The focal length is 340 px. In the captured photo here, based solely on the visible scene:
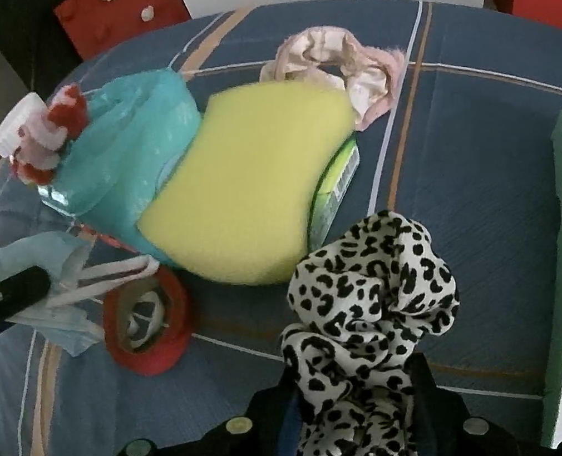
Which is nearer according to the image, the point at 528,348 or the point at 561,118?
the point at 528,348

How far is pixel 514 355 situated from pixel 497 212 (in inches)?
2.87

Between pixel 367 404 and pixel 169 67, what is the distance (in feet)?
1.161

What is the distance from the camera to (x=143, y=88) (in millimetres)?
140

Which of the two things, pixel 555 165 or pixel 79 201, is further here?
pixel 555 165

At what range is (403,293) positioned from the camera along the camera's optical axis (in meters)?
0.094

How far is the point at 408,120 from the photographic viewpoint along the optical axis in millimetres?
194

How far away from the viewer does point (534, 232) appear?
0.446 feet

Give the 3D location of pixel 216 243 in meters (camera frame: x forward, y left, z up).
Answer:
(0.134, 0.026, -0.006)

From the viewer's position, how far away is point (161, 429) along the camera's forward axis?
145mm

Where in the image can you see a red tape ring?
(147, 325)

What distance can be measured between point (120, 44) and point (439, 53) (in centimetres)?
46.1

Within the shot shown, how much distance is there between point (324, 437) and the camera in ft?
0.289

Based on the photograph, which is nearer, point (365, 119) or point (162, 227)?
point (162, 227)

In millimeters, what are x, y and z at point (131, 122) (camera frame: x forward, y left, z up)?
(130, 64, 45)

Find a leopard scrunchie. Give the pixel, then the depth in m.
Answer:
[369, 325], 0.099 m

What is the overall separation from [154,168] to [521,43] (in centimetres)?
30.4

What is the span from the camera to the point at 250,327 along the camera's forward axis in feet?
0.518

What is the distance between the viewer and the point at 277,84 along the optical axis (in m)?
0.161
